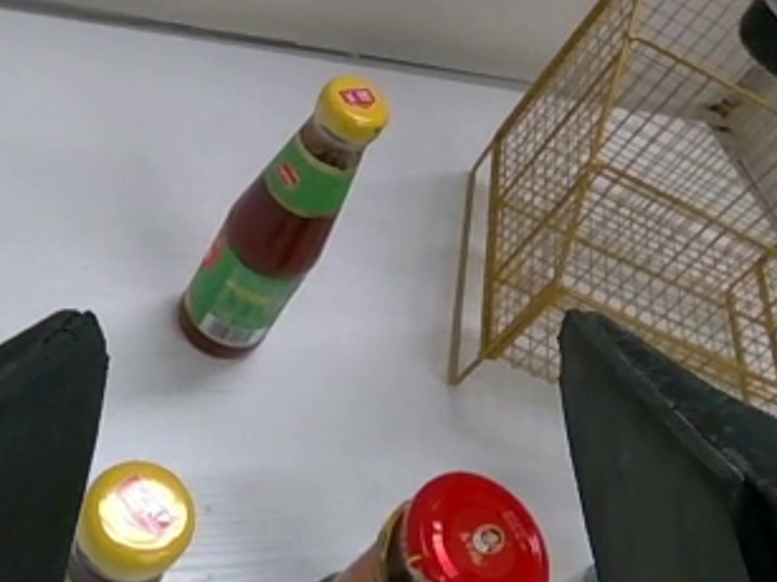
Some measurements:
the yellow-capped bottle at 269,244 - width - 0.048 meters
nearer to lens (the basket at 712,168 / the red-lidded jar at 454,573) - the red-lidded jar
